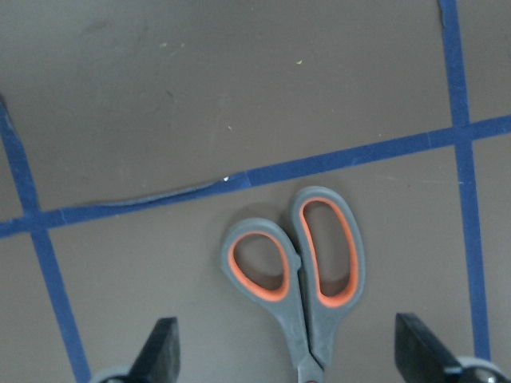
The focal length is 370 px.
- Tell me the x, y, z offset in inches from the gripper's fingertips to the handle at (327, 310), along camera axes x right, y down, z forward.
= (1.1, 0.4, 2.2)
- Describe the scissors's position with the gripper's fingertips as the reference point: three values x, y, z in inches, camera axes x right, y down, z forward.
= (0.7, 0.5, 2.3)
